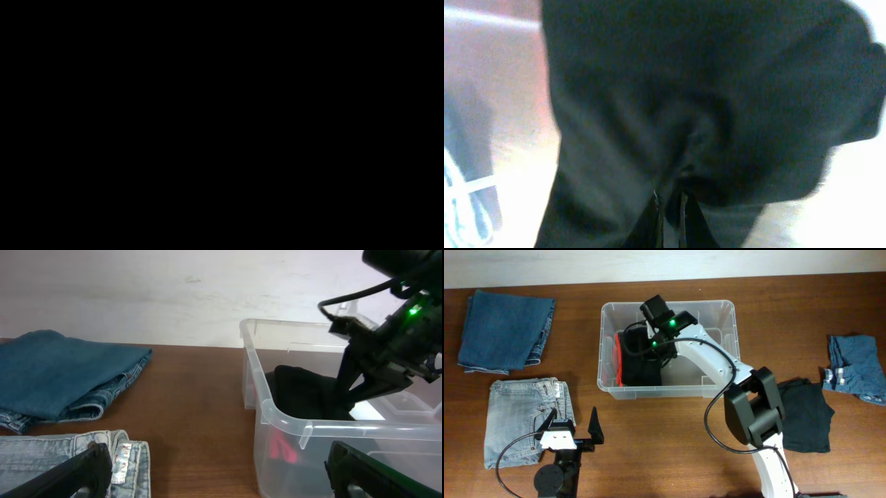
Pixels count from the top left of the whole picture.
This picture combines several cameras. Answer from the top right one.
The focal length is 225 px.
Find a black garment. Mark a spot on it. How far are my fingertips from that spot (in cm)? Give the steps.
Where the fingertips would meet: pixel (662, 205), depth: about 9.5 cm
Black garment: pixel (672, 124), depth: about 15.7 cm
Forward = object depth - fingertip depth = 15.7 - 9.5 = 6.2 cm
Right of the fingertips: about 0.7 cm
Down from the fingertips: about -3.4 cm
Total distance = sqrt(forward^2 + right^2 + down^2) = sqrt(6.2^2 + 0.7^2 + (-3.4)^2) = 7.1 cm
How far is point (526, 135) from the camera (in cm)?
21.7
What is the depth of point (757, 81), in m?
0.135
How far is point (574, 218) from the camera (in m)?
0.187
